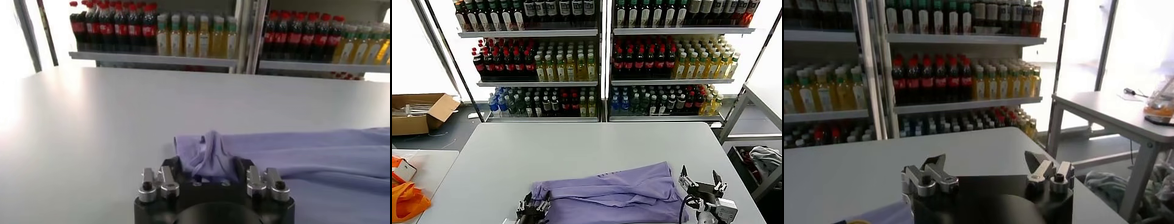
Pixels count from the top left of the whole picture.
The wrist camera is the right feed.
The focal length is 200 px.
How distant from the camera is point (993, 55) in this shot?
58.72 inches

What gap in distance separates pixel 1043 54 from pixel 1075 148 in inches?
41.96

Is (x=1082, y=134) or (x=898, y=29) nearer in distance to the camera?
(x=898, y=29)

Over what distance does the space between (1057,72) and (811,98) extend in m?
1.252

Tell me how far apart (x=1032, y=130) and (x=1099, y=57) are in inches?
55.06

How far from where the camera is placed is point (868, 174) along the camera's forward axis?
0.417 meters

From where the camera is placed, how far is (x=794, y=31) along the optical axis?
0.846 m

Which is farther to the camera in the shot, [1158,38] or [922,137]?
[1158,38]

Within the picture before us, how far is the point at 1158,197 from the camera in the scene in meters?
1.029

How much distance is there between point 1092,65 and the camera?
6.971ft

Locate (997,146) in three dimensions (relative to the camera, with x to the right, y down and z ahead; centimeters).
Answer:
(4.3, 8.8, 54.5)

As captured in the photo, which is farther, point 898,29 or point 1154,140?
point 898,29

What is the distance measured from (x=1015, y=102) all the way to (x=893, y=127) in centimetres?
71.1

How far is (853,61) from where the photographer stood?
115.9cm

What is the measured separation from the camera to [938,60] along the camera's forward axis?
1.085 meters

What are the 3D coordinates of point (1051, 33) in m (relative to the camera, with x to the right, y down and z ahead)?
(0.620, -0.711, 1.772)

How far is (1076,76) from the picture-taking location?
211.2cm

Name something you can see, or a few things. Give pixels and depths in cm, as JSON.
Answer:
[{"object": "shirt", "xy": [882, 214], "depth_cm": 32.1}]
